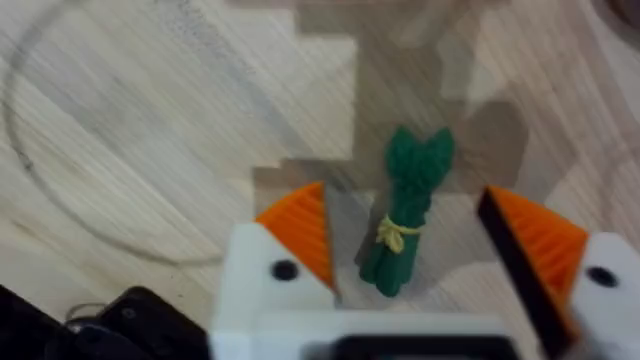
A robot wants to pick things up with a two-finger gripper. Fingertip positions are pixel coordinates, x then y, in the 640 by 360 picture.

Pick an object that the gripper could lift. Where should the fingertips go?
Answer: [[363, 201], [437, 216]]

